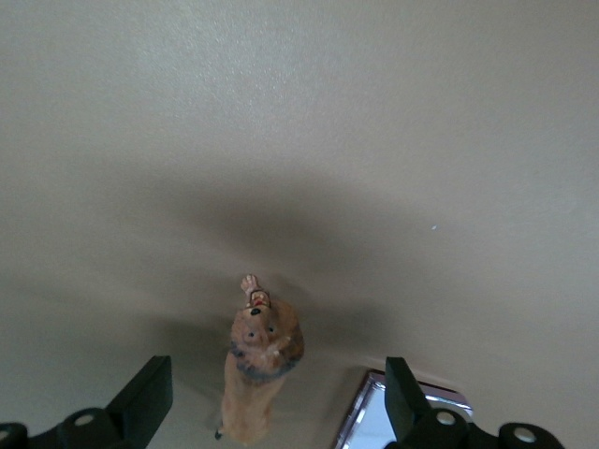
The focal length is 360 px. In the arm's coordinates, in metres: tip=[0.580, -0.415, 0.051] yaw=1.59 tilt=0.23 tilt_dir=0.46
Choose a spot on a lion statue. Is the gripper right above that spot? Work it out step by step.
Lion statue: pixel (260, 365)
Going straight down, the gripper lands at: (279, 365)
Offset right in the picture ~ -0.008 m
Offset up in the picture ~ 0.007 m
Picture right, in the arm's axes = (cos(yaw), sin(yaw)) = (cos(1.59), sin(1.59)) = (-0.019, 1.000)
Picture up, in the arm's axes = (-sin(yaw), cos(yaw)) = (-1.000, -0.019)
Move = offset right * picture right + offset up * picture up = -0.008 * (-0.019, 1.000) + 0.007 * (-1.000, -0.019) = (-0.007, -0.008) m
Goal = tip + move = (0.580, -0.415) + (-0.007, -0.008) = (0.573, -0.423) m
Distance to move = sqrt((-0.007)**2 + (-0.008)**2) = 0.011 m
Lined up (within 0.02 m)? 0.011 < 0.02, so yes
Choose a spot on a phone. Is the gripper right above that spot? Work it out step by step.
Phone: pixel (372, 424)
Going straight down, the gripper lands at: (279, 365)
Offset right in the picture ~ 0.059 m
Offset up in the picture ~ -0.086 m
Picture right, in the arm's axes = (cos(yaw), sin(yaw)) = (cos(1.59), sin(1.59)) = (-0.019, 1.000)
Picture up, in the arm's axes = (-sin(yaw), cos(yaw)) = (-1.000, -0.019)
Move = offset right * picture right + offset up * picture up = 0.059 * (-0.019, 1.000) + (-0.086) * (-1.000, -0.019) = (0.085, 0.061) m
Goal = tip + move = (0.580, -0.415) + (0.085, 0.061) = (0.665, -0.354) m
Distance to move = sqrt(0.085**2 + 0.061**2) = 0.105 m
Lined up (within 0.02 m)? 0.105 >= 0.02, so no
